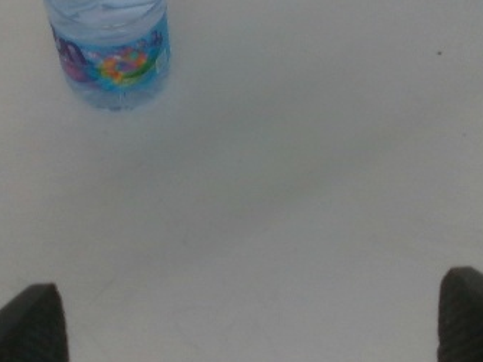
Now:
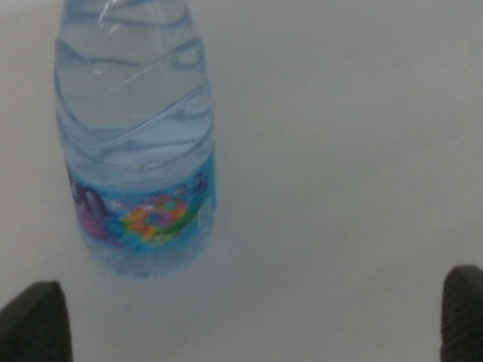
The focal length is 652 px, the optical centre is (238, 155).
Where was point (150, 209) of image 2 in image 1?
[118, 59]
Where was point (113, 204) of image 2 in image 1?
[89, 54]
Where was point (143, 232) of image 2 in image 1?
[114, 76]
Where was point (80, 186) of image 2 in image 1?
[62, 41]
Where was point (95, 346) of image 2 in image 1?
[83, 162]
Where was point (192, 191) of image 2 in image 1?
[150, 44]
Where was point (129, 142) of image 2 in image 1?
[99, 6]
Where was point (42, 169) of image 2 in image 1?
[27, 24]
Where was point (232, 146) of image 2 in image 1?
[188, 3]
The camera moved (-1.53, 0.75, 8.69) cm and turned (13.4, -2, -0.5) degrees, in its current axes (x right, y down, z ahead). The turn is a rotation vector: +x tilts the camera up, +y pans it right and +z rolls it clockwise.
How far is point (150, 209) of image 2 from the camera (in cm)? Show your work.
In image 1: (118, 59)
Lens distortion: small
Corrected for the turn = (118, 59) rotated by (-13.4, 2, 0.5) degrees = (142, 212)
Parallax in x = 142 − 150 = -8 px, too small to triangulate
Depth by eye ≈ 27.3 cm
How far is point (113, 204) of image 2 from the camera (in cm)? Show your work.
In image 1: (89, 54)
Lens distortion: small
Corrected for the turn = (89, 54) rotated by (-13.4, 2, 0.5) degrees = (114, 206)
Parallax in y = 206 − 204 = 2 px, too small to triangulate
Depth by eye ≈ 27.3 cm
